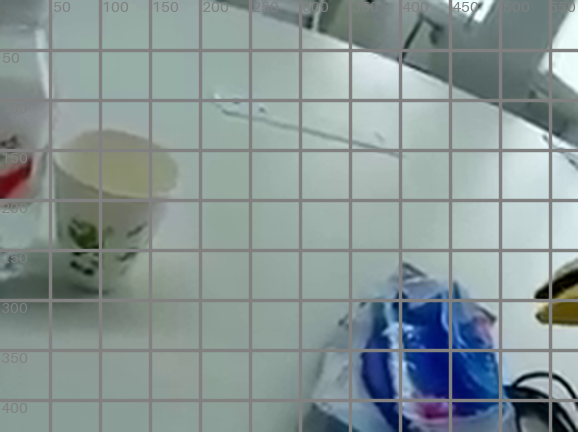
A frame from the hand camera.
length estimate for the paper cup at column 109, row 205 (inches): 3.6
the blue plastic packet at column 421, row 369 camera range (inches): 12.8
